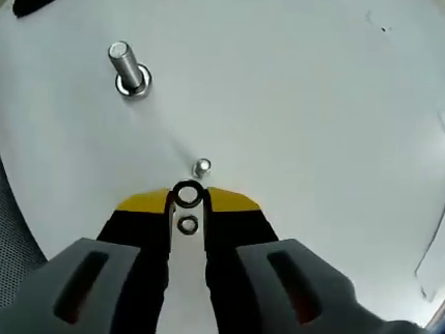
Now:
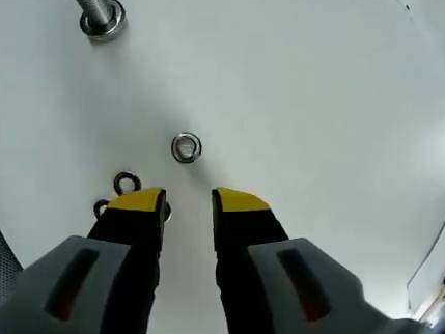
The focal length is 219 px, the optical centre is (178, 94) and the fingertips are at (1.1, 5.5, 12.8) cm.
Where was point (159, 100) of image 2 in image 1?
[181, 142]
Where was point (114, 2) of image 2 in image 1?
[142, 67]
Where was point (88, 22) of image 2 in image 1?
[122, 83]
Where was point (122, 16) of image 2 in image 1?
[150, 78]
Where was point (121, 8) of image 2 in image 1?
[148, 72]
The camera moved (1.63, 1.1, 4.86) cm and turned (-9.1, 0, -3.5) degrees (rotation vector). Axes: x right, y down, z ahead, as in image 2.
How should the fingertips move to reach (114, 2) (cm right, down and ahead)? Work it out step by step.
Match in image 1: (142, 67)
Lens distortion: too large to triangulate
Depth ≈ 15.2 cm
Right of the camera ≈ -4.9 cm
Down from the camera ≈ -7.0 cm
From the fingertips = (right, down, depth) - fingertips = (-4.9, -7.0, 15.2) - (1.1, 5.5, 12.8) = (-6.0, -12.5, 2.4) cm
Is that point where the fingertips would close? no
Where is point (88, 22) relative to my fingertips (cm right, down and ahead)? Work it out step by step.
Match in image 1: (122, 83)
Lens distortion: too large to triangulate
Depth ≈ 15.3 cm
Right of the camera ≈ -7.0 cm
Down from the camera ≈ -5.6 cm
From the fingertips = (right, down, depth) - fingertips = (-7.0, -5.6, 15.3) - (1.1, 5.5, 12.8) = (-8.1, -11.1, 2.5) cm
Is that point where the fingertips would close? no
